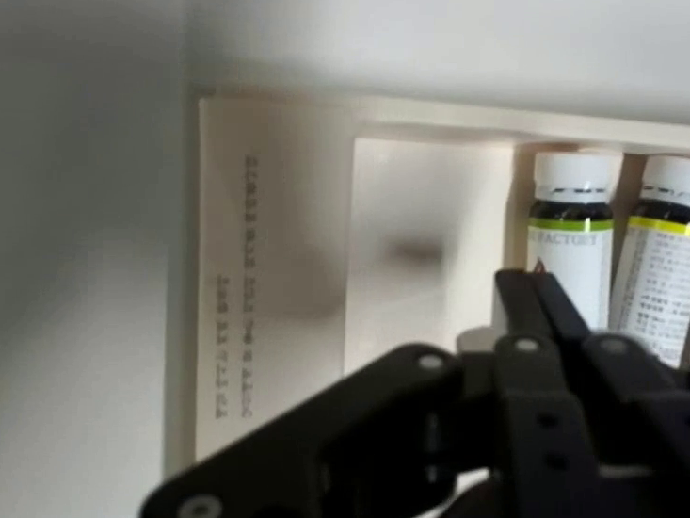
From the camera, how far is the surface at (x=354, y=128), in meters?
0.182

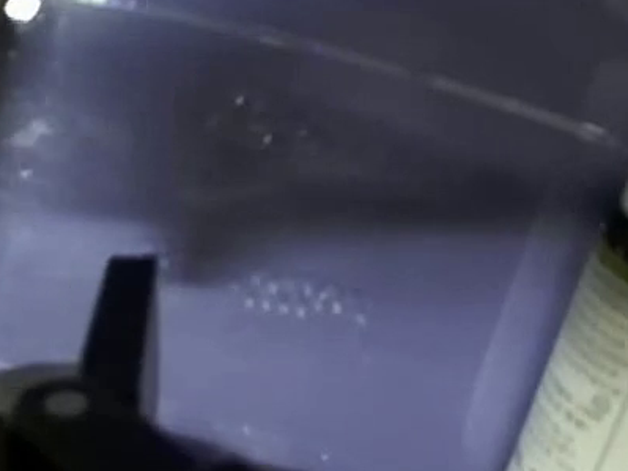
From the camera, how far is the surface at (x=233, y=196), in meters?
0.177

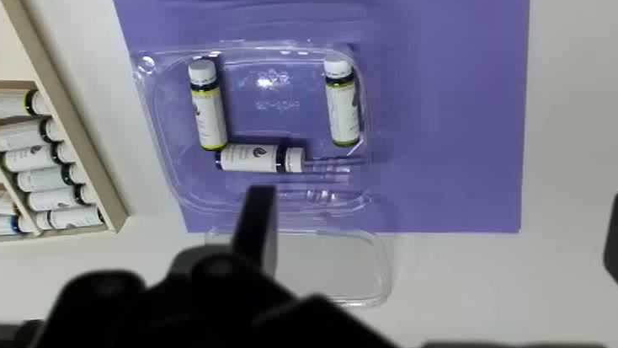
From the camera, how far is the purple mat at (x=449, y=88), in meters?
0.500

